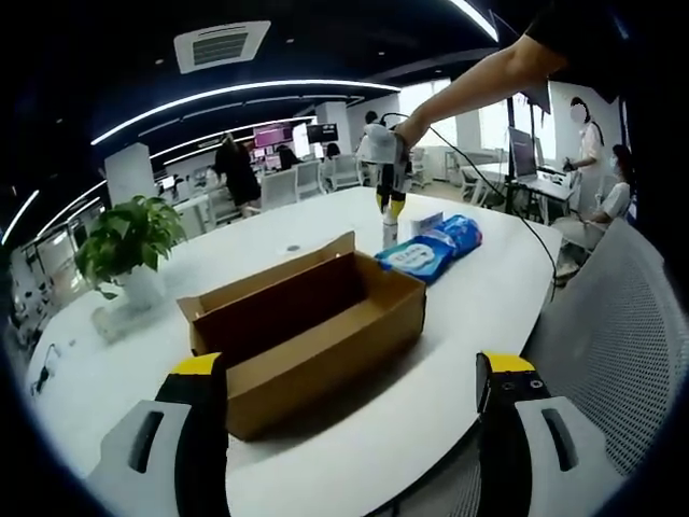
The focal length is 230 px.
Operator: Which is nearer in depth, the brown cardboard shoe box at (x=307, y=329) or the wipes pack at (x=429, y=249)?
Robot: That would be the brown cardboard shoe box.
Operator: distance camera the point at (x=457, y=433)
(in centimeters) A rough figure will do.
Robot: The point at (x=457, y=433) sits about 17 centimeters away.
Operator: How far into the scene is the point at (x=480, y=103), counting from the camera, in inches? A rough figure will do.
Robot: It's about 12 inches away.
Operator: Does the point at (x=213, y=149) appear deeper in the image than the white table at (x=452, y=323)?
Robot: Yes.
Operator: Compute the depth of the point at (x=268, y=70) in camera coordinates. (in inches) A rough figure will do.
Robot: 119 inches from the camera.
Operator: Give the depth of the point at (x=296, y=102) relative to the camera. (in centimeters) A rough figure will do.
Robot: 540 centimeters, roughly.
